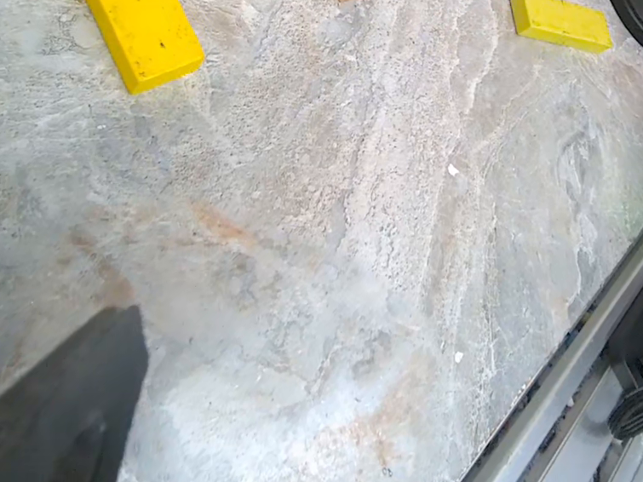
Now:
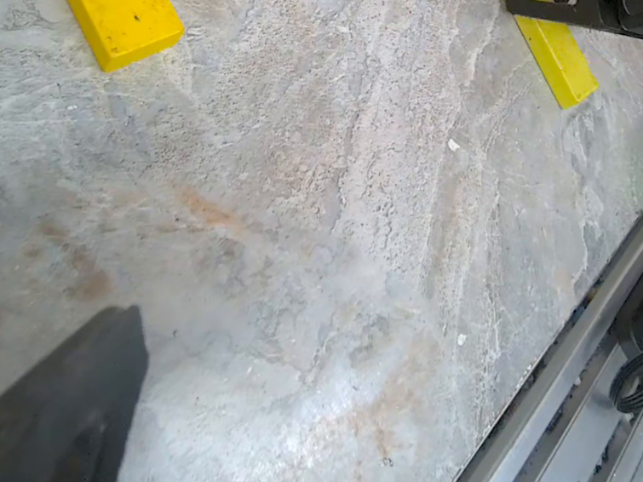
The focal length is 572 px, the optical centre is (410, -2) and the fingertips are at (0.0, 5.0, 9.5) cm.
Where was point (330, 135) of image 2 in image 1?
[337, 157]
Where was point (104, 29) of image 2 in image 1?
[132, 55]
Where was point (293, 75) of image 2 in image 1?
[303, 100]
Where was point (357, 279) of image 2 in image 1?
[360, 296]
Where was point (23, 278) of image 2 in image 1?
[55, 284]
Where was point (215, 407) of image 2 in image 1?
[226, 412]
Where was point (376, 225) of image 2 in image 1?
[378, 244]
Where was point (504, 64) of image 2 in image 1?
[502, 93]
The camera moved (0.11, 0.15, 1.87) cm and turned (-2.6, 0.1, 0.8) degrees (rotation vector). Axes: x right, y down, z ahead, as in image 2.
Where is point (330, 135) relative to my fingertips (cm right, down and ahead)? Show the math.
In image 1: (337, 157)
Lens distortion: small
With the camera's turn undone = (337, 157) rotated by (2.6, -0.1, -0.8) degrees = (339, 130)
Disparity in x = 339 - 330 = 9 px, too small to triangulate
Estimated depth ~ 25.5 cm
Right of the camera ~ -3.5 cm
Down from the camera ~ 5.7 cm
Offset = (right, down, depth) - fingertips = (-3.5, 5.7, 25.5) - (0.0, 5.0, 9.5) = (-3.5, 0.7, 16.0) cm
Would closing now pinch that exact spot? no
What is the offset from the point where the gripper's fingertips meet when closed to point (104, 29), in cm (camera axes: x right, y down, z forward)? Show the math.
In image 1: (132, 55)
Lens distortion: small
With the camera's turn undone = (132, 55) rotated by (2.6, -0.1, -0.8) degrees = (132, 33)
Disparity in x = 132 - 104 = 28 px
Pixels from centre = 132 - 410 = -278 px
Depth = (focal length * move right - pixels from centre * move ahead) / disparity = (572 * 0.11 - (-278) * 1.87) / 28 = (62.92 - (-519.86)) / 28 = 582.78 / 28 = 20.8 cm
Right of the camera = (x - centre x) * depth / focal length = (104 - 410) * 20.8 / 572 = -11.1 cm
Down from the camera = (y - centre y) * depth / focal length = (29 - (-2)) * 20.8 / 572 = 1.1 cm
Offset = (right, down, depth) - fingertips = (-11.1, 1.1, 20.8) - (0.0, 5.0, 9.5) = (-11.1, -3.9, 11.3) cm
Would closing now pinch that exact spot? no
